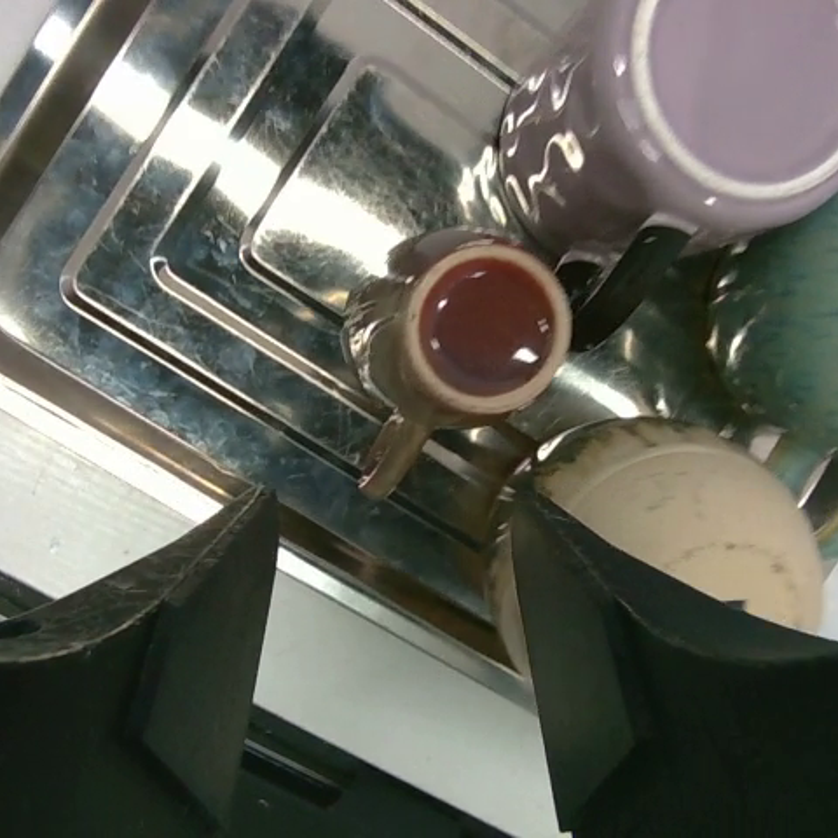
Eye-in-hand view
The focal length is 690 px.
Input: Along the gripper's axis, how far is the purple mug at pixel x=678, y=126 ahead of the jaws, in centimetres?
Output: I'd say 8.1 cm.
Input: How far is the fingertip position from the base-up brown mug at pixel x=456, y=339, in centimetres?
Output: The base-up brown mug at pixel x=456, y=339 is 4.4 cm away.
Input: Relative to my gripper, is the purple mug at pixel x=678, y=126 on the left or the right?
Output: Should be right.
